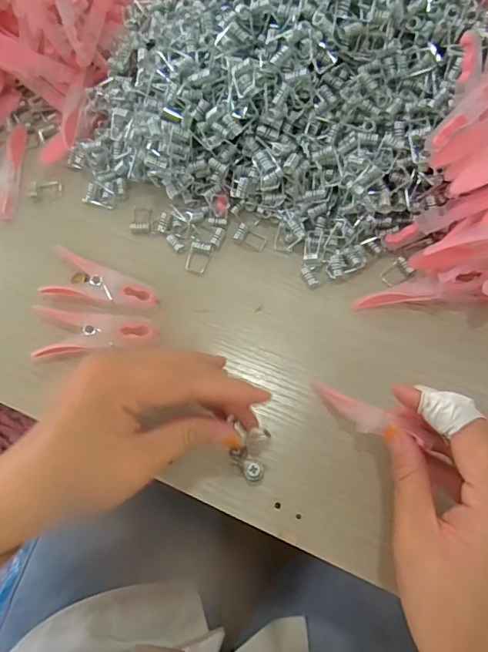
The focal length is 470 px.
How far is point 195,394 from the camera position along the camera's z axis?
0.727ft

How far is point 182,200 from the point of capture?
0.345m

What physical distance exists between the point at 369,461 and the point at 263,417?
6.8 centimetres

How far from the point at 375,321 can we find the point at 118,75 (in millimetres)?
261

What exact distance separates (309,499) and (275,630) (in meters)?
0.215

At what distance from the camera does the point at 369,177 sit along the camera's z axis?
0.303 m

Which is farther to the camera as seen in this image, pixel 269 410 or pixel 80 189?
pixel 80 189

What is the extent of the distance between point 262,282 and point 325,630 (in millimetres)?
324

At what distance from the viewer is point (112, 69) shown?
351 mm

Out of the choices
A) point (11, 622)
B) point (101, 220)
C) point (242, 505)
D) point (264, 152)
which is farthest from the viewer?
point (11, 622)

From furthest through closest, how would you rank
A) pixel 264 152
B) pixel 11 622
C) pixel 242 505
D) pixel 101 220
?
pixel 11 622 > pixel 101 220 > pixel 264 152 > pixel 242 505

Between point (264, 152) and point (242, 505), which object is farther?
point (264, 152)

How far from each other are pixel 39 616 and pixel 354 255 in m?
0.405

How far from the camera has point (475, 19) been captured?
298 millimetres

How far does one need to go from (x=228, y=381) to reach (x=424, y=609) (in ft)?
0.433

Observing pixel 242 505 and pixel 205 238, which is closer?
pixel 242 505

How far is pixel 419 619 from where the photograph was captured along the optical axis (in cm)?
20.8

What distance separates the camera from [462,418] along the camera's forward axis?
21.3 centimetres

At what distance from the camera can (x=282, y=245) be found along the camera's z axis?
0.336 m

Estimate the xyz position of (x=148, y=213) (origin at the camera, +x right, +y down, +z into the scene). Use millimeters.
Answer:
(-70, -83, 349)

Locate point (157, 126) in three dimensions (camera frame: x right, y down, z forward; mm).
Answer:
(-58, -133, 315)

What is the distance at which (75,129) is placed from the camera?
36.1 centimetres

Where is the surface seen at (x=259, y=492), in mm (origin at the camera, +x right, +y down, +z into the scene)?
(9, 97, 276)
